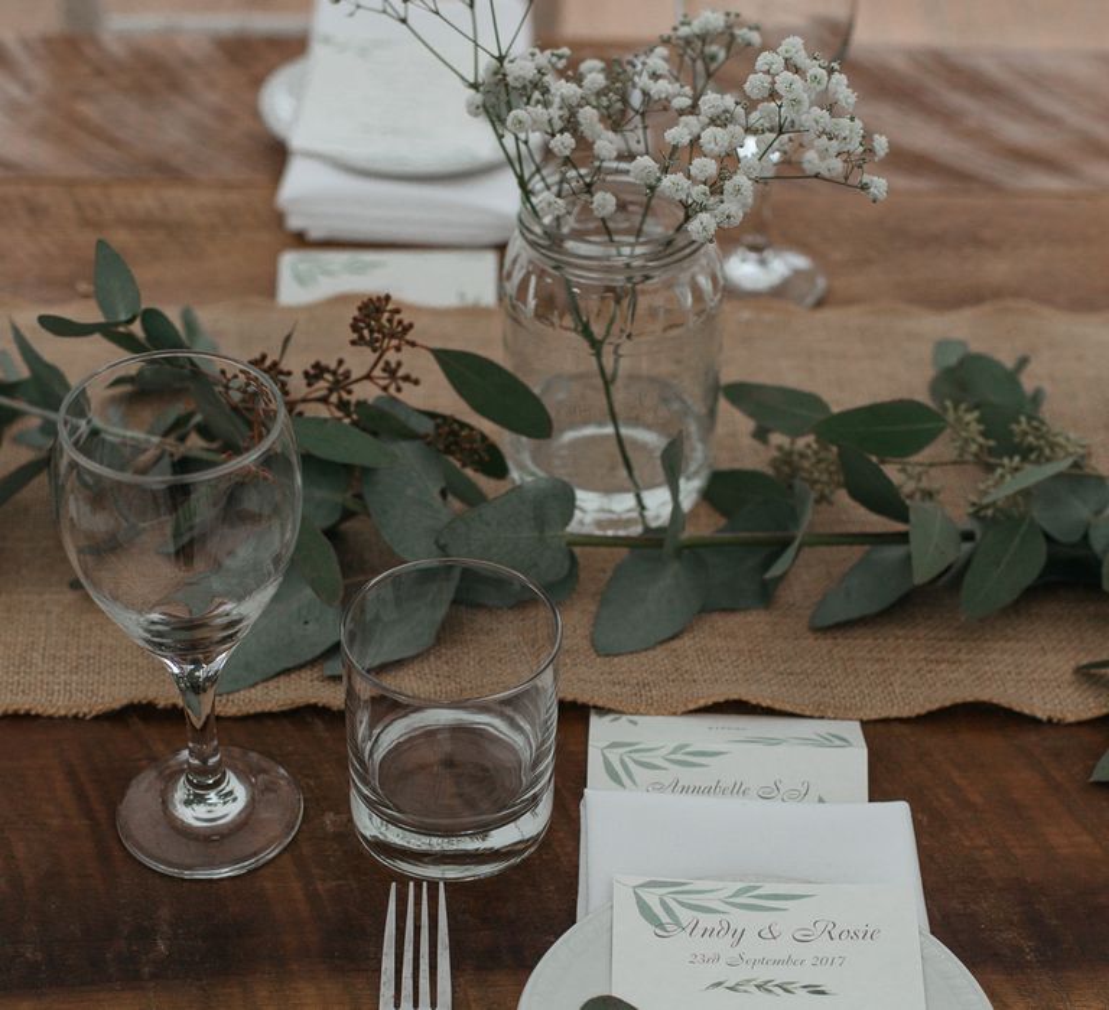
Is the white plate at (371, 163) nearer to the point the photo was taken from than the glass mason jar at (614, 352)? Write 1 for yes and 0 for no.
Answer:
0
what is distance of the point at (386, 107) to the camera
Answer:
1.288 m.
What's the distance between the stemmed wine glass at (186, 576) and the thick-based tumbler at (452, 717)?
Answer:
0.121 m.
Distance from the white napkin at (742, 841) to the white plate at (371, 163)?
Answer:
0.493 m.
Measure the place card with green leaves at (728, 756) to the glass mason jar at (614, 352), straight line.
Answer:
0.176 m.
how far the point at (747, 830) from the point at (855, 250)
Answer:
0.438 m.
